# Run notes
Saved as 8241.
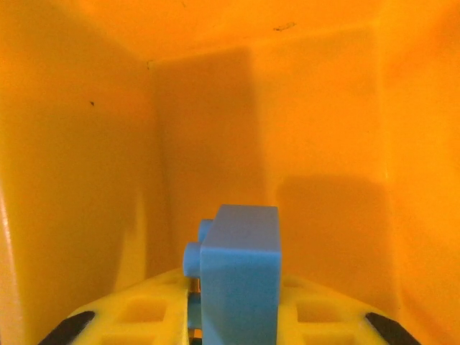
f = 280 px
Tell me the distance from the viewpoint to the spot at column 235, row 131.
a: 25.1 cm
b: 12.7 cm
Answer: b: 12.7 cm
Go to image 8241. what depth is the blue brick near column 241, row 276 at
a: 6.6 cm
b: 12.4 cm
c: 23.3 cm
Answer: a: 6.6 cm
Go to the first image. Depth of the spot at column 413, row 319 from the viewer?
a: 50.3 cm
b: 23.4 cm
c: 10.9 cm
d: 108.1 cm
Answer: c: 10.9 cm
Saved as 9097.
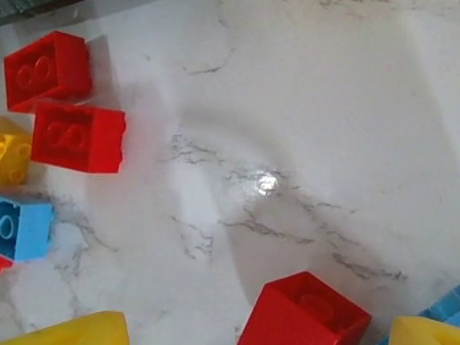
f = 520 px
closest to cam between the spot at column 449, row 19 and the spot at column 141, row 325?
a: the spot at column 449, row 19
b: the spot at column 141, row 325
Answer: a: the spot at column 449, row 19
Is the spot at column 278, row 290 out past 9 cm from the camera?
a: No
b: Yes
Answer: b: Yes
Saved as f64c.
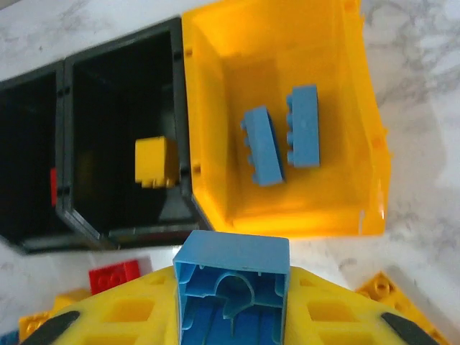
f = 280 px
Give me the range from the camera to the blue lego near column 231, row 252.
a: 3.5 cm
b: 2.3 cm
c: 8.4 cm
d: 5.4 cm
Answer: c: 8.4 cm
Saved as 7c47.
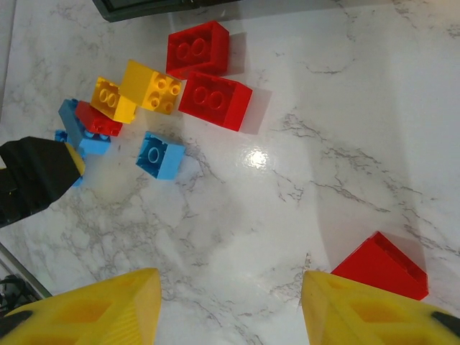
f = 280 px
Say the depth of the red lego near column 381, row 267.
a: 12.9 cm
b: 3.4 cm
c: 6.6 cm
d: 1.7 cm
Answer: a: 12.9 cm
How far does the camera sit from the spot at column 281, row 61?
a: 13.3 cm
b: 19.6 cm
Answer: b: 19.6 cm
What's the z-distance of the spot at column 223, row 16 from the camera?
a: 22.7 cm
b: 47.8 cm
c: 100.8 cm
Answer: a: 22.7 cm
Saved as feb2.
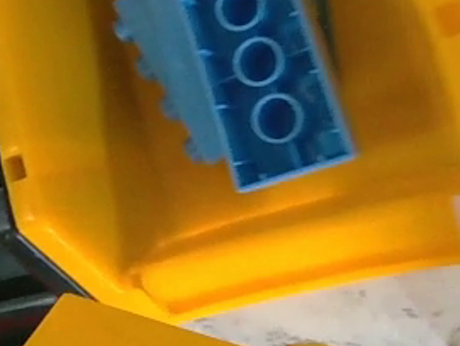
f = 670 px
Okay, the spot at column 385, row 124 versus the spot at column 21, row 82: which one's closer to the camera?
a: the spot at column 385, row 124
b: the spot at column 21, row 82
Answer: b: the spot at column 21, row 82
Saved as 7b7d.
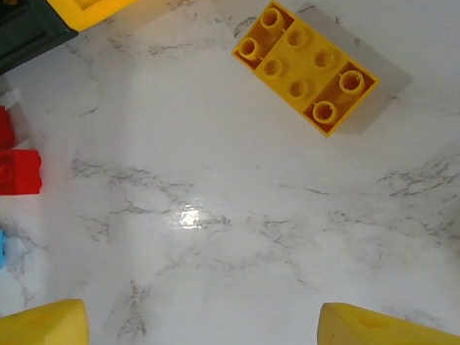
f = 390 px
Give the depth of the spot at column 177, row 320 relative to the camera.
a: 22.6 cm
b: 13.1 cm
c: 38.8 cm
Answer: a: 22.6 cm
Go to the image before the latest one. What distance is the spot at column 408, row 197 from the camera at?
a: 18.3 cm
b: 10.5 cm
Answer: a: 18.3 cm
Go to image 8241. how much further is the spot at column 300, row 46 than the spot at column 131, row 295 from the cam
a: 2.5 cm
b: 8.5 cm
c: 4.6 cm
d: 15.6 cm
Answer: c: 4.6 cm
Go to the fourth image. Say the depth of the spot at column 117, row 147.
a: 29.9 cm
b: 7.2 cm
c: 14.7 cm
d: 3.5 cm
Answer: a: 29.9 cm
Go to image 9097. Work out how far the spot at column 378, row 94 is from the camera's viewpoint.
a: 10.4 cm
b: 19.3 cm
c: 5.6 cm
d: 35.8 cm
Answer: b: 19.3 cm
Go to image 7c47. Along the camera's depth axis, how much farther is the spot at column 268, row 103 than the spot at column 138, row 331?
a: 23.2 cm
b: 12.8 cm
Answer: b: 12.8 cm
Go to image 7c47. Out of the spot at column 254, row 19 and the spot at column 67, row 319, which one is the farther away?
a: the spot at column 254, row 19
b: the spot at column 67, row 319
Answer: a: the spot at column 254, row 19
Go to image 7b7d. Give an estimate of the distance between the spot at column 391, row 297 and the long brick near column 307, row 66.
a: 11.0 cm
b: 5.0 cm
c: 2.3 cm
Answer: a: 11.0 cm
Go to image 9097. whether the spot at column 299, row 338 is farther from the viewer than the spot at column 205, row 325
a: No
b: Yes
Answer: a: No
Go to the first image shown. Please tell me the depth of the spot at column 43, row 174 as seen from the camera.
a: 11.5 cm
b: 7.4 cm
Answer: b: 7.4 cm
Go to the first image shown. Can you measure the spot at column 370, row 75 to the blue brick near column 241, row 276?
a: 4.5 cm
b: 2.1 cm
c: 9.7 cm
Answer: c: 9.7 cm
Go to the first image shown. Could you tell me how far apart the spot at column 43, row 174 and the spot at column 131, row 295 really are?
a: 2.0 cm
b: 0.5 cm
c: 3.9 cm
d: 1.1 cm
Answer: c: 3.9 cm
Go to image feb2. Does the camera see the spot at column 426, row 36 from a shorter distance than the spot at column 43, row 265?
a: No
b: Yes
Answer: b: Yes
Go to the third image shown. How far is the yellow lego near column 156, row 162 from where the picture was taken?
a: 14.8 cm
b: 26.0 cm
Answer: b: 26.0 cm
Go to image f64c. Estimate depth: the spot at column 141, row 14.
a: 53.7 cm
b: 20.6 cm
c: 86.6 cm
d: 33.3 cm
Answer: d: 33.3 cm
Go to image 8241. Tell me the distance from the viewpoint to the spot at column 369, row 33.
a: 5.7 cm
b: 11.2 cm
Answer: b: 11.2 cm
